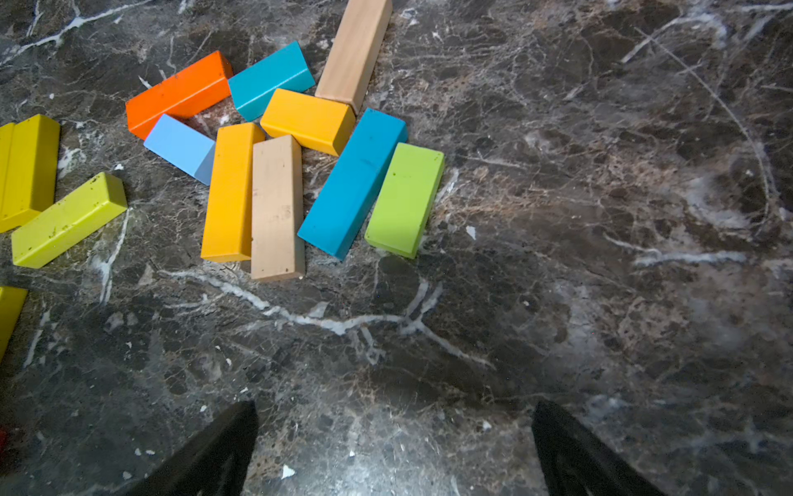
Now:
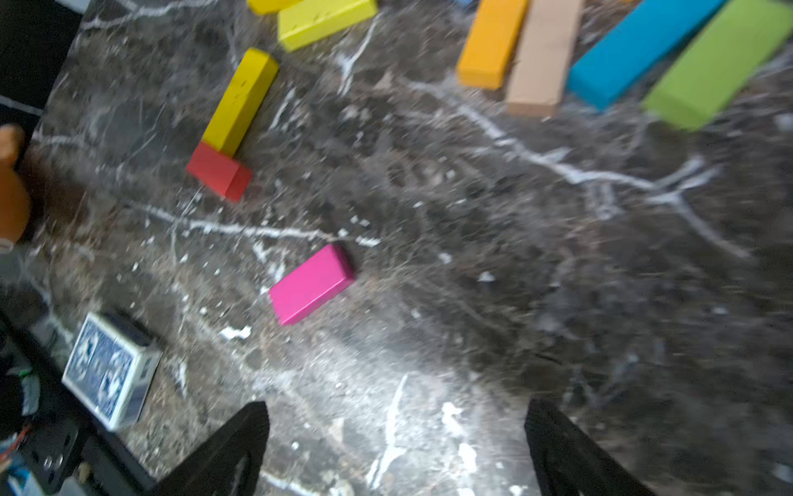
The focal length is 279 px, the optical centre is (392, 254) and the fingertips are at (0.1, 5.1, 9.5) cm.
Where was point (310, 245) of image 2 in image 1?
out of view
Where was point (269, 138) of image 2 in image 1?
[24, 379]
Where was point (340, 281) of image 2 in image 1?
out of view
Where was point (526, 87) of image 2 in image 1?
[265, 262]
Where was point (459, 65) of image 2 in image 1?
[201, 254]
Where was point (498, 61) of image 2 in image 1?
[236, 241]
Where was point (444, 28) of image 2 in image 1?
[194, 209]
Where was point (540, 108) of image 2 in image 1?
[286, 275]
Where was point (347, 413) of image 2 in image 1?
out of view
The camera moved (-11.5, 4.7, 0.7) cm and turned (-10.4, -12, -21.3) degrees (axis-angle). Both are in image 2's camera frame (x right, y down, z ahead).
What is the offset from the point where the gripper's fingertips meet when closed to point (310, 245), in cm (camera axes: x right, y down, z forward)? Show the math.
Match in image 1: out of view, so can't triangulate
Depth by eye ≈ 22.2 cm
Right of the camera = (x - centre x) · depth / focal length = (310 - 392) · 22.2 / 279 = -6.5 cm
Down from the camera = (y - centre y) · depth / focal length = (245 - 254) · 22.2 / 279 = -0.7 cm
From the fingertips = (right, down, depth) - fingertips = (-6.5, -0.7, 22.2) - (0.1, 5.1, 9.5) = (-6.6, -5.8, 12.7) cm
Is that point where the fingertips would close? no
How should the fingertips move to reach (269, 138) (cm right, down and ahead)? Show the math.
Match in image 1: (24, 379)
Lens distortion: small
With the camera's turn undone = (24, 379) rotated by (10.4, 12, 21.3) degrees = (148, 205)
Shift in x = 148 - 269 = -121 px
Pixels from centre = 148 - 392 = -244 px
Depth = (focal length · move right - pixels from centre · move ahead) / shift = (279 · (-11.5) - (-244) · 0.7) / (-121) = (-3208.5 - (-170.8)) / (-121) = -3037.7 / (-121) = 25.1 cm
Right of the camera ≈ -11.1 cm
Down from the camera ≈ -9.8 cm
From the fingertips = (right, down, depth) - fingertips = (-11.1, -9.8, 25.1) - (0.1, 5.1, 9.5) = (-11.2, -14.9, 15.6) cm
Is that point where the fingertips would close? no
